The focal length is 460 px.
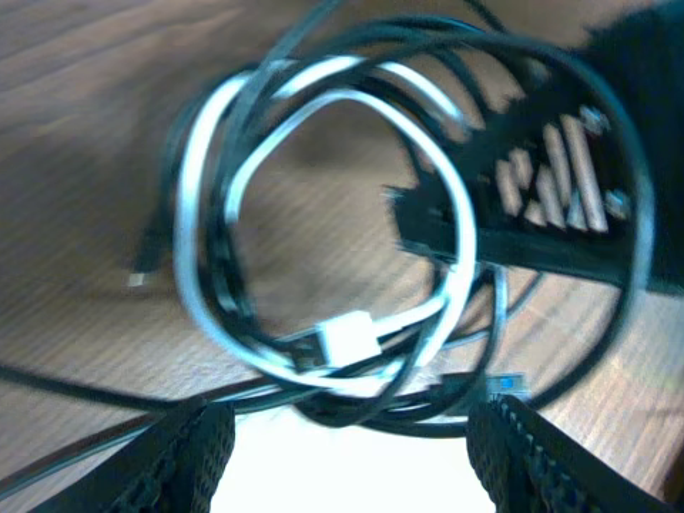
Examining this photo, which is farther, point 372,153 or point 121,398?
point 372,153

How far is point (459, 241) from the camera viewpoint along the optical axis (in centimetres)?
13.2

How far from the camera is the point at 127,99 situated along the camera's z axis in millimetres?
217

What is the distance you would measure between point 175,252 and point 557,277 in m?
0.218

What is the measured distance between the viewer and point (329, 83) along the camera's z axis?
15.0cm

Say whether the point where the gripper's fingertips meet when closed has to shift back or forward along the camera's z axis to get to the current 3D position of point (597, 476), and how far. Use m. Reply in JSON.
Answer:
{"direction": "back", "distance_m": 0.037}

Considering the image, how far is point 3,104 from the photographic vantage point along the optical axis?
20.1cm

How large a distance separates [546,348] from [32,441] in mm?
257

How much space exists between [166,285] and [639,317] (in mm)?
286

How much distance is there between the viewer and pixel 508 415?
0.081m

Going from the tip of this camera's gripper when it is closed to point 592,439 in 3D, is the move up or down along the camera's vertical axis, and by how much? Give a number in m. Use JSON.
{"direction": "down", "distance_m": 0.074}

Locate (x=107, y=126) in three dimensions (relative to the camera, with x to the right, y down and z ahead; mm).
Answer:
(-107, -59, 213)

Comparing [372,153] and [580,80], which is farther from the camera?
[372,153]

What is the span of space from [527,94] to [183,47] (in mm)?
180

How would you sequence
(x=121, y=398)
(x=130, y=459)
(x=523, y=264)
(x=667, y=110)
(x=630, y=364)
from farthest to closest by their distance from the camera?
1. (x=630, y=364)
2. (x=121, y=398)
3. (x=523, y=264)
4. (x=667, y=110)
5. (x=130, y=459)

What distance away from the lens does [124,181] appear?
0.211 meters

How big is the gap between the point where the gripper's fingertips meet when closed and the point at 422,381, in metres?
0.153

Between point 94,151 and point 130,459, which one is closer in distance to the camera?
point 130,459

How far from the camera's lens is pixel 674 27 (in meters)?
0.093

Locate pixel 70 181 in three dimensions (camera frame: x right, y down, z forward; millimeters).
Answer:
(-119, -33, 204)

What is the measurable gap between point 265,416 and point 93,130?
15.2cm

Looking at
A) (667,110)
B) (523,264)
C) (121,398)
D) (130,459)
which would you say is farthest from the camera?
(121,398)

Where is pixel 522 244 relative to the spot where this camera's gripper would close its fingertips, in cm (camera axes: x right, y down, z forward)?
(4.8, -3.7, 3.1)

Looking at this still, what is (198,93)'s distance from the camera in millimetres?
228

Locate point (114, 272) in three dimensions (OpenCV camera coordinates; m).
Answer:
(-0.099, 0.007, 0.204)

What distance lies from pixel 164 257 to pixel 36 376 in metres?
0.069

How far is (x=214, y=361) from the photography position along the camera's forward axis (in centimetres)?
21.0
